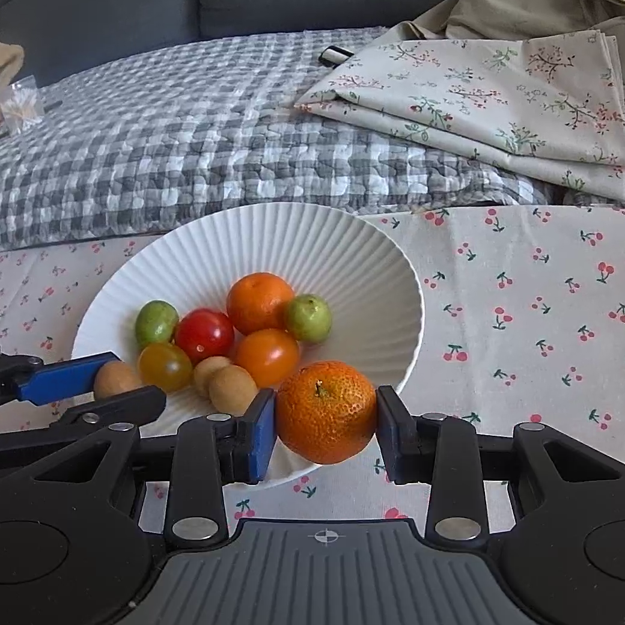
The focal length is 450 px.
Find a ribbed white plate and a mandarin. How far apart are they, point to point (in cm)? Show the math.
Ribbed white plate: pixel (328, 252), depth: about 30.1 cm
Mandarin: pixel (325, 410), depth: about 12.5 cm
Offset across the image: about 6.0 cm
Depth offset = 30.1 - 12.5 = 17.6 cm
Total distance = sqrt(offset across the image^2 + depth offset^2) = sqrt(6.0^2 + 17.6^2) = 18.6 cm
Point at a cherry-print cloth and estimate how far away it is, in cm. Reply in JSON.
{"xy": [598, 323], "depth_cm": 25.2}
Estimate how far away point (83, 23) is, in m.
0.741
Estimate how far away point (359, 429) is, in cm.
12.5
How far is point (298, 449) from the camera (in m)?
0.128
